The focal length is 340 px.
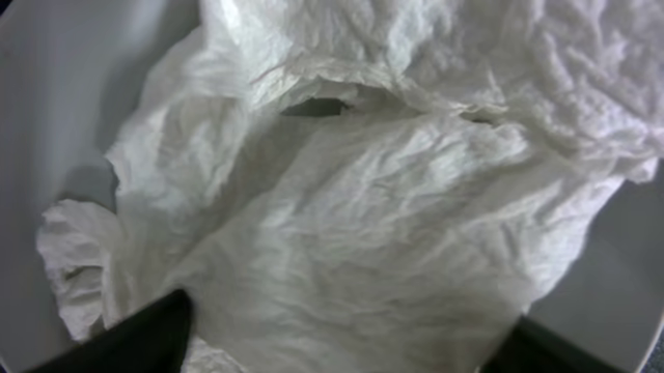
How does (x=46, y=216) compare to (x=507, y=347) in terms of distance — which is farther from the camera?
(x=46, y=216)

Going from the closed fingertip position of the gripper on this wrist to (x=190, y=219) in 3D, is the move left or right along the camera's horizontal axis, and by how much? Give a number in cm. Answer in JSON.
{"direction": "left", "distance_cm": 4.0}

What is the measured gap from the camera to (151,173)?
0.094 m

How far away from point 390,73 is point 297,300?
0.062 meters

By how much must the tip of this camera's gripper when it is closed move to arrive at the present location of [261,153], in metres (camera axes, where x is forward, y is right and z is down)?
(0.001, -0.019, -0.044)

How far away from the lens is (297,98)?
94mm

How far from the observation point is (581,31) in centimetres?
7.7

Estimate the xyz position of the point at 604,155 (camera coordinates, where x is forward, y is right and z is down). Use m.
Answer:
(0.083, 0.068, -0.007)

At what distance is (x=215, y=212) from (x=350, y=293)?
1.74 inches

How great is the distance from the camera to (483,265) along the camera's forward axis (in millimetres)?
79

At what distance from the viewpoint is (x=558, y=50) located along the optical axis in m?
0.079

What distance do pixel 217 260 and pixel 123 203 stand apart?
0.036 m

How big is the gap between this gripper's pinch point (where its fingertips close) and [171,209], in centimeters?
5.3

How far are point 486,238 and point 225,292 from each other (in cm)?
6.4

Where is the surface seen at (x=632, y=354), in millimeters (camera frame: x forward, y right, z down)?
(95, 86, 48)

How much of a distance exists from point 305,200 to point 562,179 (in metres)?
0.063

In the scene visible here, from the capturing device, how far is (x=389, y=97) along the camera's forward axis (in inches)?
3.64

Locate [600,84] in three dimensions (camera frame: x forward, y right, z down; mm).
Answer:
(79, 64, -24)

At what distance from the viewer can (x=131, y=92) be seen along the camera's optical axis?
0.312ft

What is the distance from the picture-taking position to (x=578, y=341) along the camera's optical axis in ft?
0.345

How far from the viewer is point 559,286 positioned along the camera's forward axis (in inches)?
4.23

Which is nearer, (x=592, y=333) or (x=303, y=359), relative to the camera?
(x=303, y=359)

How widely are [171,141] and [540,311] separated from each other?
126 millimetres

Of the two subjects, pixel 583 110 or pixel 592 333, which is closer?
pixel 583 110
